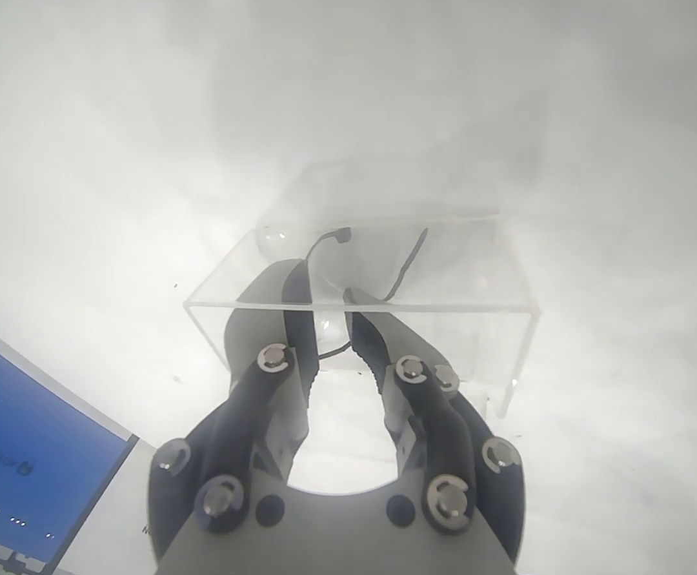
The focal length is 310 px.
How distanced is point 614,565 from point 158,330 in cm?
52.2

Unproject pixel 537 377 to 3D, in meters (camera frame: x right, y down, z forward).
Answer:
(0.088, 0.042, 0.141)

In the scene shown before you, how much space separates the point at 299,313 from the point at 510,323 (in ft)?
0.279

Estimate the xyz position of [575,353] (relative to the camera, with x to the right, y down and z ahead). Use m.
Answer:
(0.095, 0.027, 0.127)

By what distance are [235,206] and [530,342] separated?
0.432ft

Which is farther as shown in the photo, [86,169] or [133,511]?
[133,511]

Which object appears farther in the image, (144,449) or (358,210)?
(144,449)

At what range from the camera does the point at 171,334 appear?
187 millimetres

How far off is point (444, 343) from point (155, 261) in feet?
0.468

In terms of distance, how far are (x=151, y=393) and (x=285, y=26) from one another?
282 mm

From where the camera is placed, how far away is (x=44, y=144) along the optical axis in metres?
0.116

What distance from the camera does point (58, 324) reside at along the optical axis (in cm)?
21.3

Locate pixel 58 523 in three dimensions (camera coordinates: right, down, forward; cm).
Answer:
(-207.7, 168.3, 192.6)

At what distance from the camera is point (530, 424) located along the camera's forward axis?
0.548 feet

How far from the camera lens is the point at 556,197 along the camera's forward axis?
0.295 ft

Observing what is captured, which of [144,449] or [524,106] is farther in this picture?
[144,449]

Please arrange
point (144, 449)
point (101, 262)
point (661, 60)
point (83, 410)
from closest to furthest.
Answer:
point (661, 60) → point (101, 262) → point (83, 410) → point (144, 449)

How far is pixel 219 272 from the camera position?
14.1cm

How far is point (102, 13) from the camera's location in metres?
0.082

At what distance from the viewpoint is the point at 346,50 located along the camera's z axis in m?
0.078

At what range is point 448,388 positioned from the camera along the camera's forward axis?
0.085 m

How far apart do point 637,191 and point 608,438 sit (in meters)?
0.146

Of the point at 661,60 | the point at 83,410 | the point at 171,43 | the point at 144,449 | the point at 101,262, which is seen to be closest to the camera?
the point at 661,60
